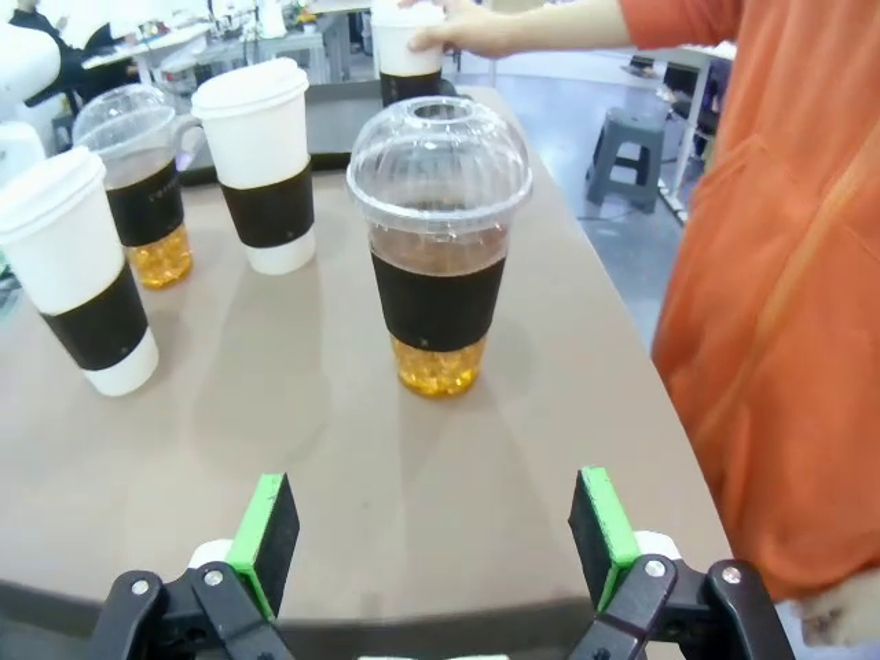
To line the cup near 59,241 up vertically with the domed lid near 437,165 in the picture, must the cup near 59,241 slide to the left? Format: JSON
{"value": "no"}
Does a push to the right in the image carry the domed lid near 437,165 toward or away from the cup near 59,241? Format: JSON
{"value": "away from"}
